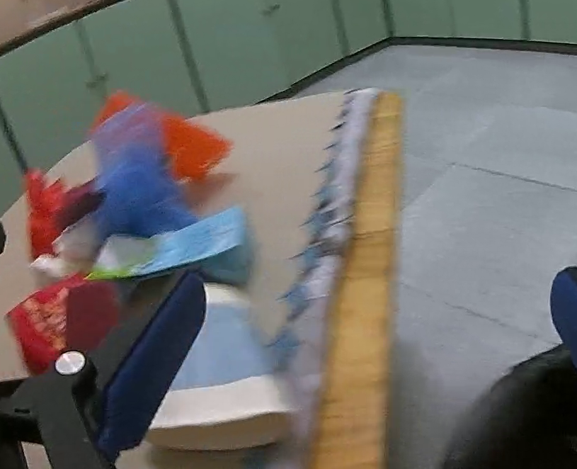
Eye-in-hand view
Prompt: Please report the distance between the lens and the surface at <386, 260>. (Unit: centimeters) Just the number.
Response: 28.9

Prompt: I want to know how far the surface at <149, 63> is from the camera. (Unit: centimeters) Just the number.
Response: 167.6

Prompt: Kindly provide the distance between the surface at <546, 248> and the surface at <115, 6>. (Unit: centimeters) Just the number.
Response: 172.8

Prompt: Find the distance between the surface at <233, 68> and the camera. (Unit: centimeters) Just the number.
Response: 191.7

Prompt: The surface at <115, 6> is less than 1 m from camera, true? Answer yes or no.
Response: No.

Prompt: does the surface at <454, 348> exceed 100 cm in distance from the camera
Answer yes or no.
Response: No.

